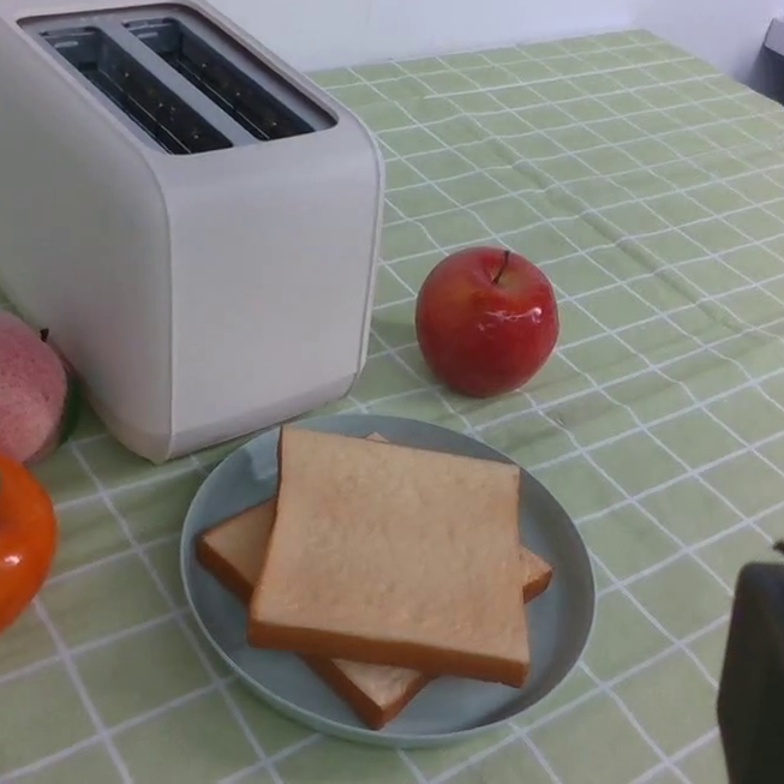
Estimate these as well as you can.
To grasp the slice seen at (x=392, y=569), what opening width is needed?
10.8 cm
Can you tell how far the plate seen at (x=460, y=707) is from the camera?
44.1 cm
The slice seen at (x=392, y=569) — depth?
45.4 cm
